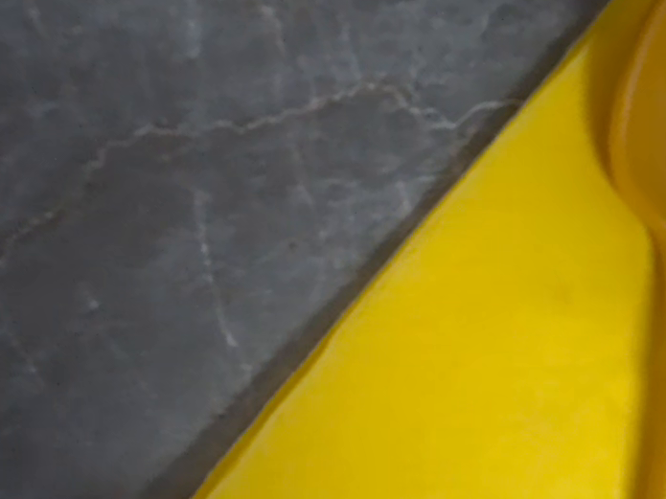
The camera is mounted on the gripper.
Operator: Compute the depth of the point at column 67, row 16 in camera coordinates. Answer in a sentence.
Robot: By my estimate, the point at column 67, row 16 is 8.3 cm from the camera.
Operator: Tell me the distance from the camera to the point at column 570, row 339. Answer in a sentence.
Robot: Relative to the camera, the point at column 570, row 339 sits at a depth of 11.4 cm.
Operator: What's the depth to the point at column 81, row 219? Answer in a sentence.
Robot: From where the picture was taken, the point at column 81, row 219 is about 8.4 cm away.
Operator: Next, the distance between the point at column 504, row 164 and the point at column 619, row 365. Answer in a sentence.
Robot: The point at column 504, row 164 and the point at column 619, row 365 sit about 3.9 cm from each other.
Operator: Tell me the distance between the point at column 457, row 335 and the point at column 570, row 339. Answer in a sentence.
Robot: The distance of the point at column 457, row 335 from the point at column 570, row 339 is about 2.1 cm.
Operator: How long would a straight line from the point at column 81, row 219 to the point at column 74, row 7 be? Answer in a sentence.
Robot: Measured point to point, the point at column 81, row 219 and the point at column 74, row 7 are 2.5 cm apart.
